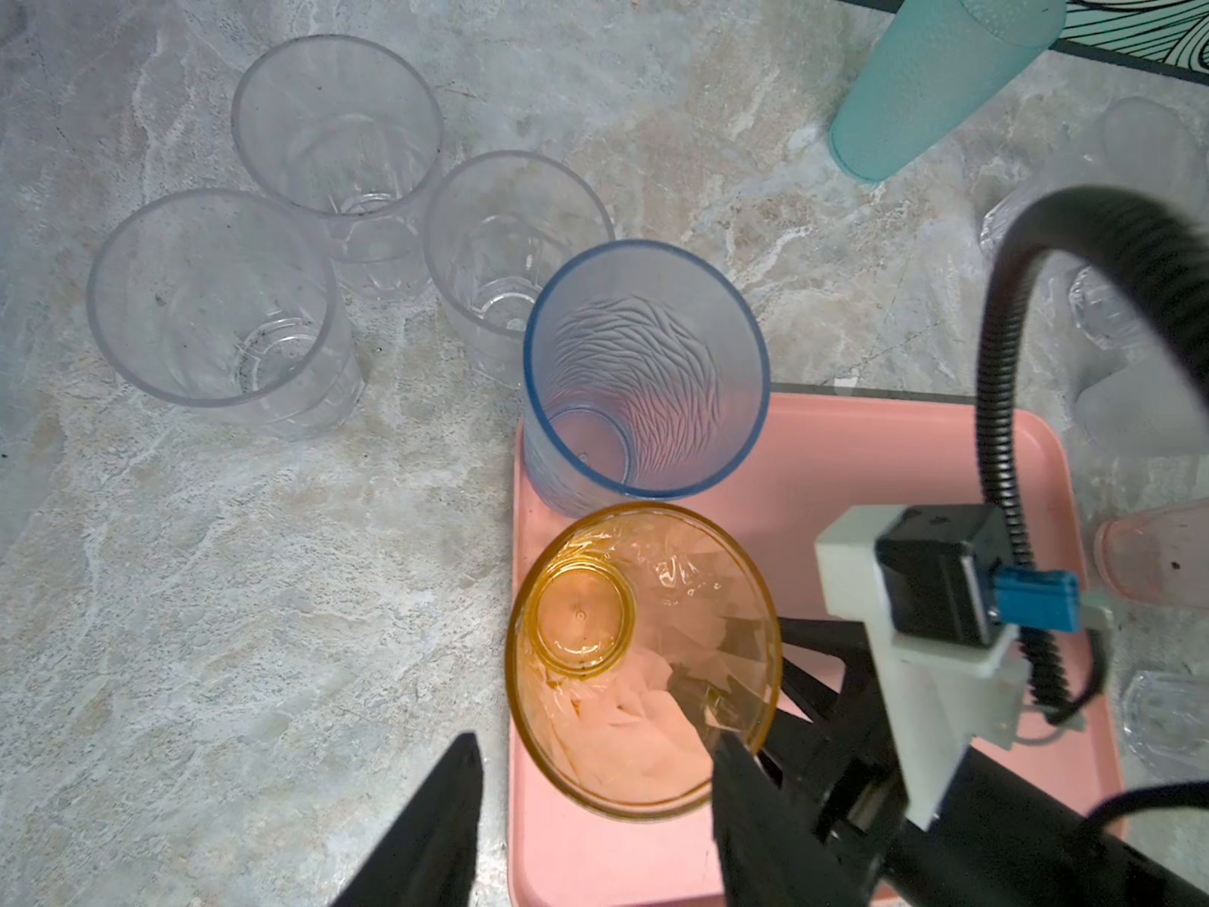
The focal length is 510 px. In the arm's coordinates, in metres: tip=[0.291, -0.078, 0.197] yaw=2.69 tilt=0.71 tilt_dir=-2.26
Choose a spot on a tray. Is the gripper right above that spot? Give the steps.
Tray: pixel (841, 451)
Spot straight below the gripper: (531, 639)
Error right in the picture ≈ 0.199 m
Error up in the picture ≈ 0.105 m
Picture right, in the arm's axes = (cos(yaw), sin(yaw)) = (cos(2.69), sin(2.69)) = (-0.900, 0.436)
Picture up, in the arm's axes = (-sin(yaw), cos(yaw)) = (-0.436, -0.900)
Move = error right × picture right + error up × picture up = 0.199 × (-0.900, 0.436) + 0.105 × (-0.436, -0.900) = (-0.225, -0.008) m
Target = tip + move = (0.291, -0.078) + (-0.225, -0.008) = (0.066, -0.086) m
Distance to move = √((-0.225)² + (-0.008)²) = 0.225 m
Lined up (within 0.02 m)? 0.225 ≥ 0.02, so no
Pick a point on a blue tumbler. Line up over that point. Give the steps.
Blue tumbler: pixel (951, 51)
Spot straight below the gripper: (531, 639)
Error right in the picture ≈ 0.225 m
Error up in the picture ≈ 0.302 m
Picture right, in the arm's axes = (cos(yaw), sin(yaw)) = (cos(2.69), sin(2.69)) = (-0.900, 0.436)
Picture up, in the arm's axes = (-sin(yaw), cos(yaw)) = (-0.436, -0.900)
Move = error right × picture right + error up × picture up = 0.225 × (-0.900, 0.436) + 0.302 × (-0.436, -0.900) = (-0.334, -0.174) m
Target = tip + move = (0.291, -0.078) + (-0.334, -0.174) = (-0.043, -0.252) m
Distance to move = √((-0.334)² + (-0.174)²) = 0.377 m
Lined up to begin with (within 0.02 m)? 0.377 ≥ 0.02, so no
